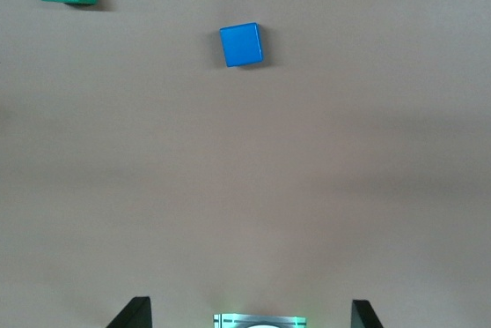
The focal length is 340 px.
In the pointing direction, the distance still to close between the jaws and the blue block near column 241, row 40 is 31.6 cm.
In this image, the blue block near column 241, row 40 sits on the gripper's left.
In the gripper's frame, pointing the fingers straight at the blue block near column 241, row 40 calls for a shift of 3.4 cm to the left and 21.5 cm up.
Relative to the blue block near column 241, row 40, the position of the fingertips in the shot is lower.
